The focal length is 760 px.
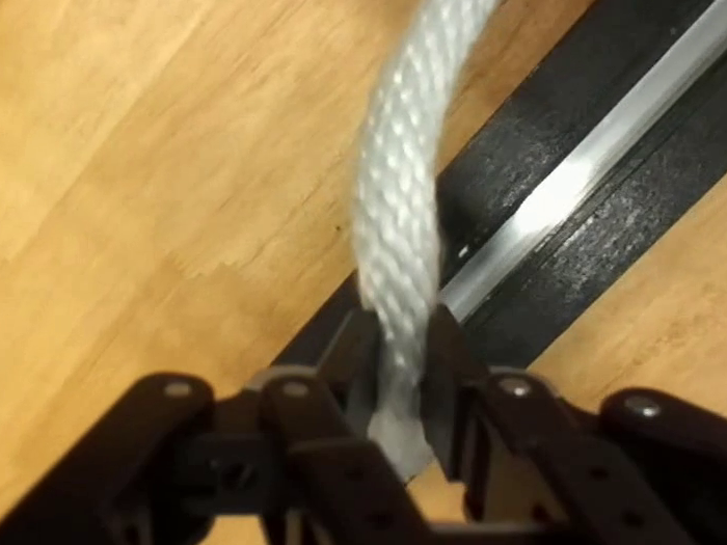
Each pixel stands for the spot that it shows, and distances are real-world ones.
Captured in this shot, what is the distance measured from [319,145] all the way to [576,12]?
0.368 ft

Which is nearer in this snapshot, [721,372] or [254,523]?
[254,523]

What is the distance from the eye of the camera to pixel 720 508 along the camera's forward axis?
0.115m

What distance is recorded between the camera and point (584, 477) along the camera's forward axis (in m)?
0.101

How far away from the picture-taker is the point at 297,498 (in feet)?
0.344

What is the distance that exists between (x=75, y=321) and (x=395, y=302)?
23.5 centimetres

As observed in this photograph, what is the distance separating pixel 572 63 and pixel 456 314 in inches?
3.57

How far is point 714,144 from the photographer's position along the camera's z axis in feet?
0.854

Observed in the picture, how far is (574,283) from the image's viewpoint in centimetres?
27.0

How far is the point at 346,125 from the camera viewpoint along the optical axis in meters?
0.325

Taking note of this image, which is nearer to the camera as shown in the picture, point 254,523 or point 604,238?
point 254,523

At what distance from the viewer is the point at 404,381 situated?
170mm

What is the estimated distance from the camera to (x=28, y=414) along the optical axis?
0.362 meters

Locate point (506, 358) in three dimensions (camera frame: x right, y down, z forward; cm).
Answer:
(4.9, 3.0, 27.6)

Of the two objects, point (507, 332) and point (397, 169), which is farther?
point (507, 332)

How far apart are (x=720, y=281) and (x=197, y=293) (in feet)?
0.707

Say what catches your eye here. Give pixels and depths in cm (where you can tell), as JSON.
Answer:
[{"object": "white rope", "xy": [402, 160]}, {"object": "black bars", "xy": [639, 212], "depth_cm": 26.5}]

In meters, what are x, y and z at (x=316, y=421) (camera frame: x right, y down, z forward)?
(-0.007, 0.023, 0.118)
